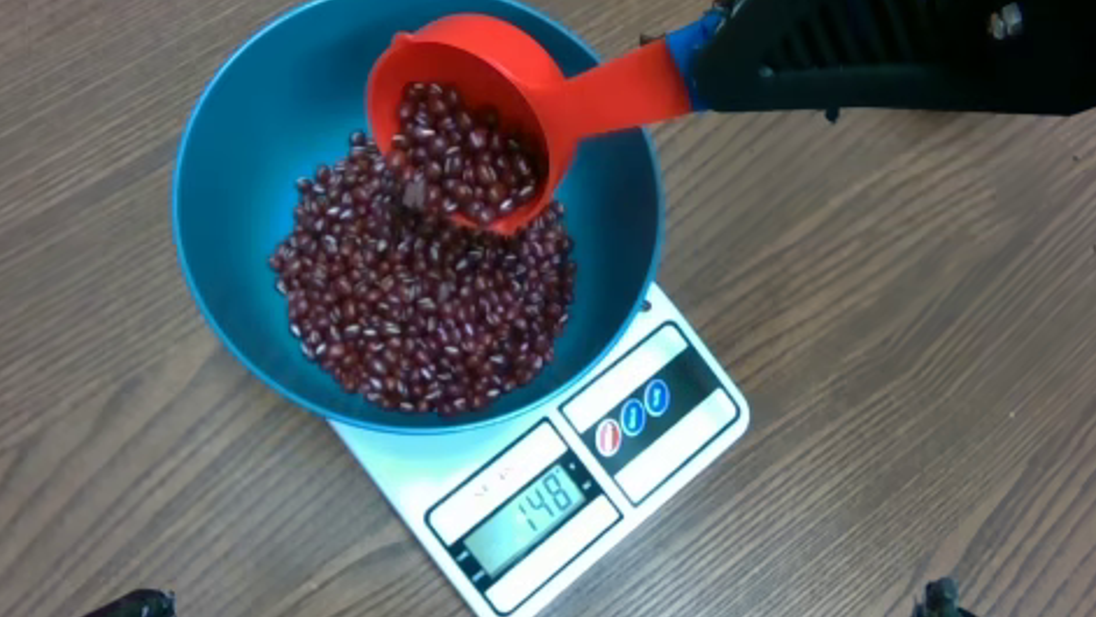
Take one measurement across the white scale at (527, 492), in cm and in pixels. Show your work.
Actual span ≈ 15.1 cm
Edges: (414, 535), (688, 326)
Apparent span = √((688 − 414)² + (535 − 326)²) = 345 px
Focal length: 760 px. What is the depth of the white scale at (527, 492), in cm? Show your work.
Distance from the camera = focal length × actual span / apparent span = 760 × 15.1 / 345 = 33.3 cm
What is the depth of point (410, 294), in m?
0.293
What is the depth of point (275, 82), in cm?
28.1
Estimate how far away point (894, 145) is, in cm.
40.7
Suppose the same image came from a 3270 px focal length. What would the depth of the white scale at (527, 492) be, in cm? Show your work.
Distance from the camera = focal length × actual span / apparent span = 3270 × 15.1 / 345 = 143.1 cm
